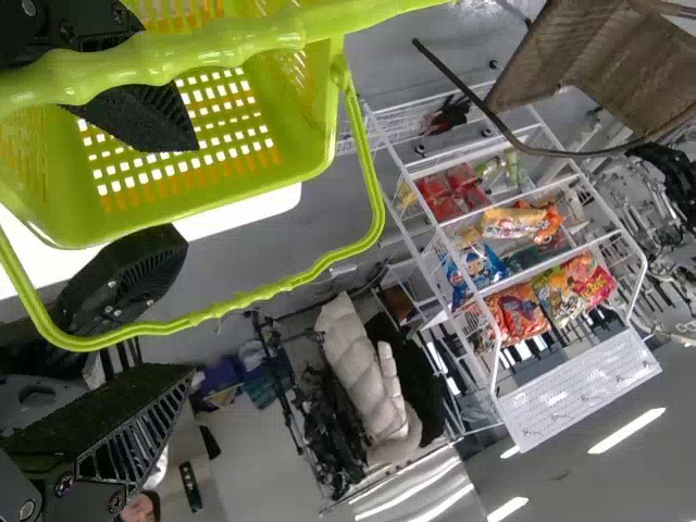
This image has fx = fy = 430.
> For this image, determine the depth of the point at (395, 411).
[A] 35.2 feet [B] 10.5 feet [C] 64.5 feet [D] 19.2 feet
[B] 10.5 feet
> How far back from the lens is the point at (659, 275)?
[A] 4.5 feet [B] 10.0 feet
[B] 10.0 feet
> How far away does the point at (507, 322) sit from the point where this was shot?
[A] 8.9 feet [B] 5.4 feet [C] 14.9 feet [D] 25.0 feet
[B] 5.4 feet
> How far into the scene is the point at (456, 458), counting from the camera?
[A] 5.7 feet [B] 11.7 feet [C] 4.0 feet [D] 8.2 feet
[B] 11.7 feet
> How far away from the viewer does the point at (344, 489) sit?
[A] 9.9 feet [B] 17.8 feet
[A] 9.9 feet
> The point at (390, 290) is how far from the camera?
[A] 8.8 feet [B] 13.3 feet
[B] 13.3 feet
